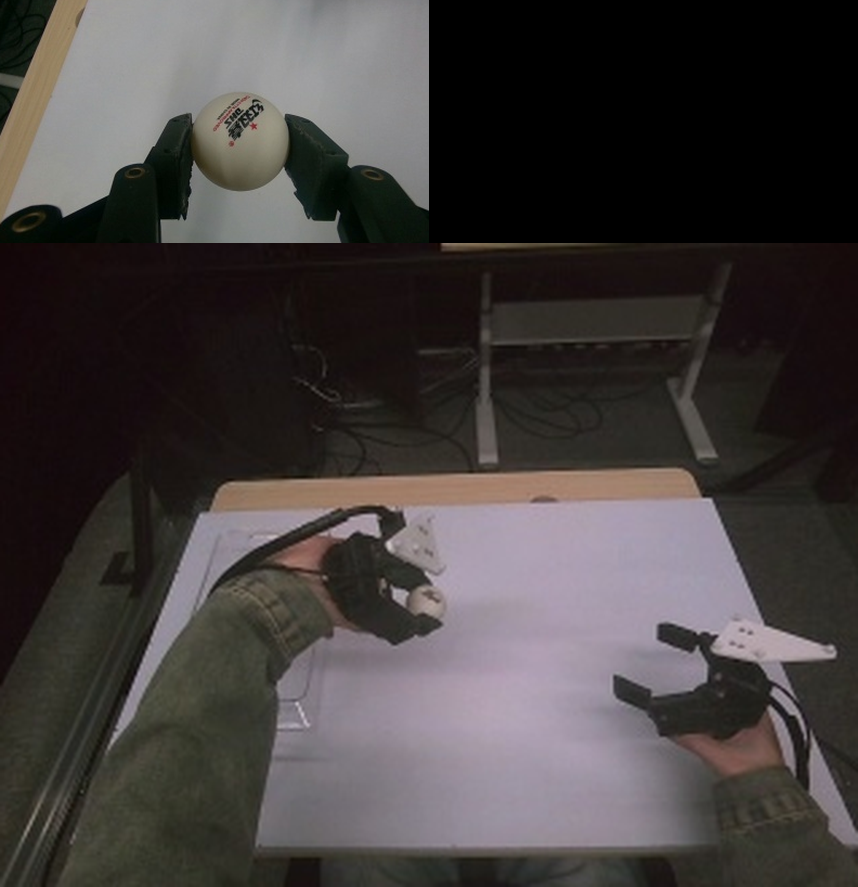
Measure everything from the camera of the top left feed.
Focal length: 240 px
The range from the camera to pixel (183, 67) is 32cm.
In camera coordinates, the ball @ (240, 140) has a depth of 7cm.
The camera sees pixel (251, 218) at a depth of 26cm.
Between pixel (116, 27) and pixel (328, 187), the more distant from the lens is pixel (116, 27).
